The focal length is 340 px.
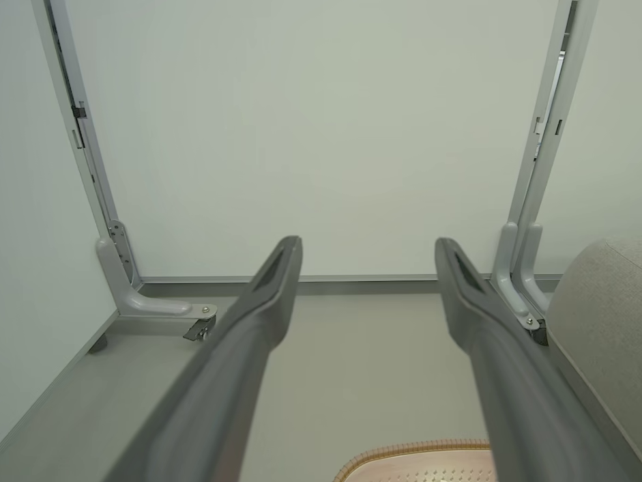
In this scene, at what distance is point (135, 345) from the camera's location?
32.01 inches

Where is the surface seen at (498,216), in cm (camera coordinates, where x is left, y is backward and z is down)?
(-45.1, -80.1, -6.1)

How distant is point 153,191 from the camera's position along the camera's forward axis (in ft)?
2.596

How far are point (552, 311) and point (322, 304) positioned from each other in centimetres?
54.6

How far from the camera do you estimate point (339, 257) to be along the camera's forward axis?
86.6 cm

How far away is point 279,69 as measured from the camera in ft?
2.176

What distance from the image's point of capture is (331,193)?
784 millimetres

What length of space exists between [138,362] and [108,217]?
0.335 m

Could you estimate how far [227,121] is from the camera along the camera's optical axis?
71.3 cm

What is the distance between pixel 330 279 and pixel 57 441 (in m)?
0.619

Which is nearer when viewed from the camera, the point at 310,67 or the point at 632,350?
the point at 632,350

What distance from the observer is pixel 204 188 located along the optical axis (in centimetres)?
78.5

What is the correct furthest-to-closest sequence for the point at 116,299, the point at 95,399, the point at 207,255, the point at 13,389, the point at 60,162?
1. the point at 207,255
2. the point at 116,299
3. the point at 95,399
4. the point at 60,162
5. the point at 13,389

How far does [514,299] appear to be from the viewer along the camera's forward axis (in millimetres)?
783

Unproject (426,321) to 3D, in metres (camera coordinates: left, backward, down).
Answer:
(-0.270, -0.832, 0.207)

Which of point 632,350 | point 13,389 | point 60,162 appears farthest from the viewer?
point 60,162

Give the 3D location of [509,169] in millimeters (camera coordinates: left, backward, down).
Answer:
(-449, -745, -171)

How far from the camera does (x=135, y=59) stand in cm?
66.2

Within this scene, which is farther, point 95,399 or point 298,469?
point 95,399

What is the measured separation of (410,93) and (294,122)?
9.98 inches

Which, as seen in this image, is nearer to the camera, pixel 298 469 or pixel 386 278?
pixel 298 469

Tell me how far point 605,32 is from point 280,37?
2.208ft

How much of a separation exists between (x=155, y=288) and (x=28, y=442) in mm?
402
